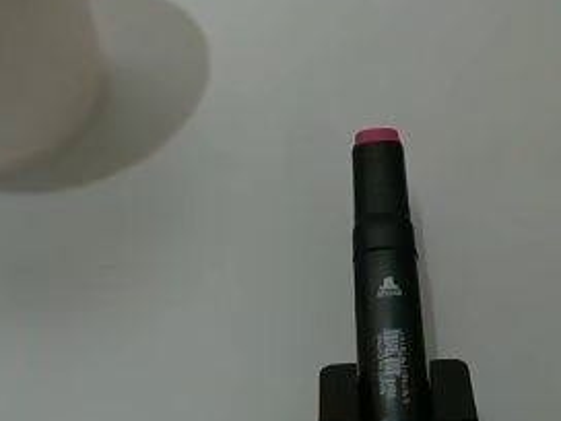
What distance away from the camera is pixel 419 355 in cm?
17.2

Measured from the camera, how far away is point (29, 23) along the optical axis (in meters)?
0.21

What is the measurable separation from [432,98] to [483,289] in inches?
2.79

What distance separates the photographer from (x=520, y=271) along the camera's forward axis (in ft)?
0.74

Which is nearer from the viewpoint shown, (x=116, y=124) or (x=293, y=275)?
(x=293, y=275)

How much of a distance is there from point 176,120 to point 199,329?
74mm

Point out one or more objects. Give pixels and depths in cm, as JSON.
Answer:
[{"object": "red-tipped marker", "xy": [384, 273], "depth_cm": 17.9}]

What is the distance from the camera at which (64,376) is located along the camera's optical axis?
224 millimetres

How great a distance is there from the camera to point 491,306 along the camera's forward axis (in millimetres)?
221

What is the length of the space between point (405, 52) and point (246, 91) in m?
0.06

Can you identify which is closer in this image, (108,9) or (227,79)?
(227,79)

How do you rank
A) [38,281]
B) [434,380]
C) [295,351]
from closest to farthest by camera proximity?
1. [434,380]
2. [295,351]
3. [38,281]

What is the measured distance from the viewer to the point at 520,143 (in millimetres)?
250

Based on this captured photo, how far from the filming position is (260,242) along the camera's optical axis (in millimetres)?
240

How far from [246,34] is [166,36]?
0.03m

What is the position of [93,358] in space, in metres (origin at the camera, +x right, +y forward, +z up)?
(-0.049, 0.226, -0.039)

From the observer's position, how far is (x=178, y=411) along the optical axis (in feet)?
0.71

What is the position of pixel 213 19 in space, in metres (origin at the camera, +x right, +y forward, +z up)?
(-0.023, 0.290, 0.068)
